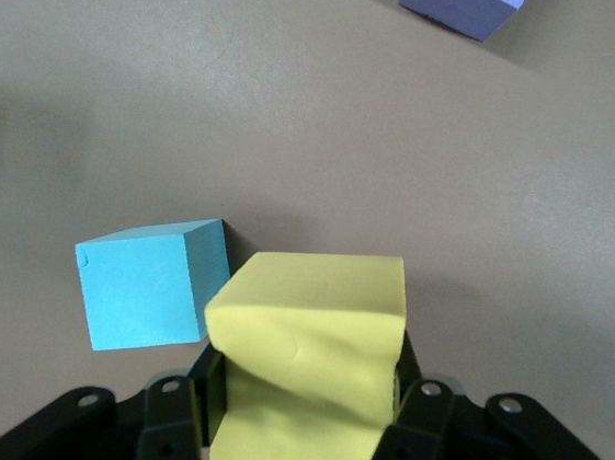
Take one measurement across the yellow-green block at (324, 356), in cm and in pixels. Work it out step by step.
True size ~ 5.4 cm
Opposite edges: (226, 356), (398, 356)
Size in pixels = 398 - 226 = 172 px
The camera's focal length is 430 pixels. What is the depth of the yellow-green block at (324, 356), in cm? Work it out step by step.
Depth = focal length * true size / size in pixels = 430 * 5.4 / 172 = 13.5 cm
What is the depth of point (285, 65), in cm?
26.9
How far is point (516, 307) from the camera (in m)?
0.272
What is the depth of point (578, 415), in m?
0.275
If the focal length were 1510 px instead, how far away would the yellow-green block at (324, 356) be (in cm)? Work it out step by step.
Depth = focal length * true size / size in pixels = 1510 * 5.4 / 172 = 47.4 cm
